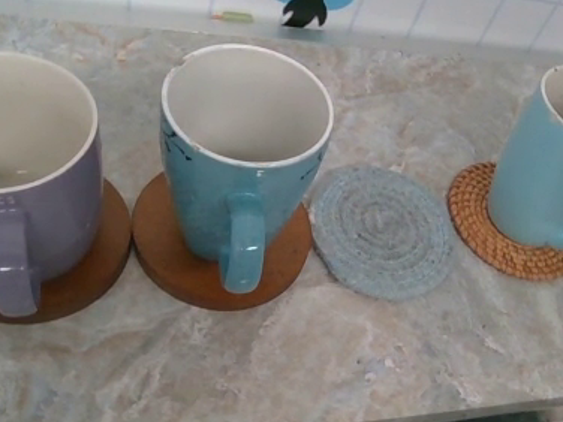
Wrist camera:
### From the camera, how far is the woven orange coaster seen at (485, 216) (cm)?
Roughly 42.2 centimetres.

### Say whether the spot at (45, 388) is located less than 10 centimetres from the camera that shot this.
No.

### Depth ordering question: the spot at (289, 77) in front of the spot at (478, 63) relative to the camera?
Yes.

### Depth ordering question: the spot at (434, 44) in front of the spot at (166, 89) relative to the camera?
No.

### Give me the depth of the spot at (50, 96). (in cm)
Roughly 30.4 centimetres.

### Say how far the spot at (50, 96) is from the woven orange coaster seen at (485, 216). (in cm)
Roughly 29.6 centimetres.

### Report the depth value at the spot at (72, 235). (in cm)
Roughly 29.6 centimetres.

